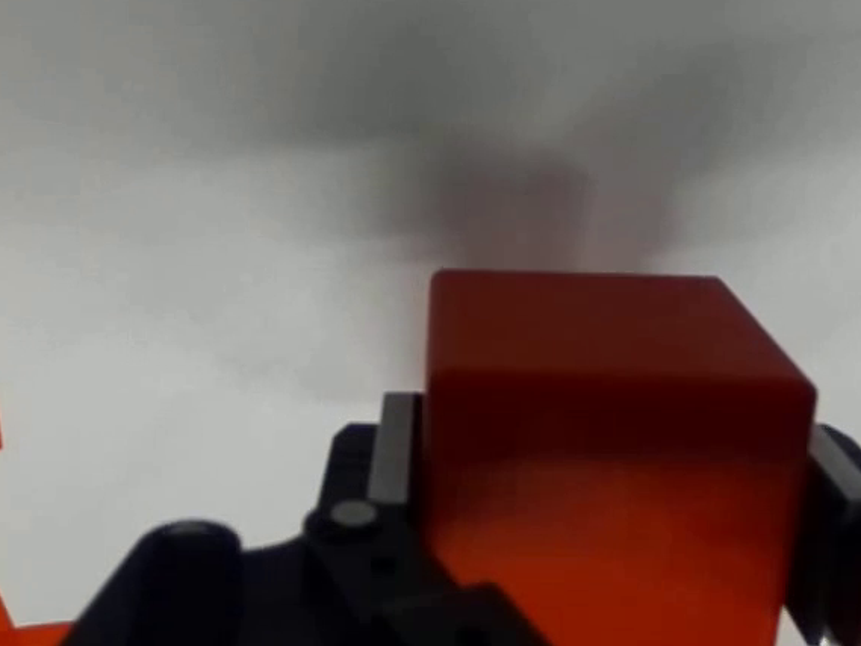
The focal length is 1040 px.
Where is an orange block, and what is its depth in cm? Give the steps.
Location: (619, 398)
Edge pixels: (426, 469), (800, 489)
Size in the image = sqrt((800 - 426)^2 + (489 - 469)^2) = 375 px
True size: about 5.0 cm
Depth = focal length * true size / size in the image = 1040 * 5.0 / 375 = 13.9 cm
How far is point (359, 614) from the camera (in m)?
0.105
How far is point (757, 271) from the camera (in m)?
0.206
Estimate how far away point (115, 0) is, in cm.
18.4
